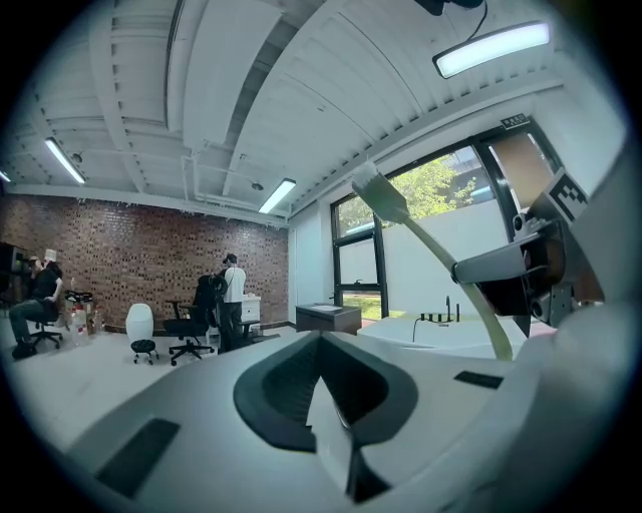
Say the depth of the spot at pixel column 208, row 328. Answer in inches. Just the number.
123.5
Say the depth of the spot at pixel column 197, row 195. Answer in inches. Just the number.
175.5
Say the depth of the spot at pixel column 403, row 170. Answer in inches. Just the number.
154.8
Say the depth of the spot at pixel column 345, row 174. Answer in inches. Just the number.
181.8
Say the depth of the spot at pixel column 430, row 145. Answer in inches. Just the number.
115.7
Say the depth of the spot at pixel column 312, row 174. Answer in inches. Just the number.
203.6
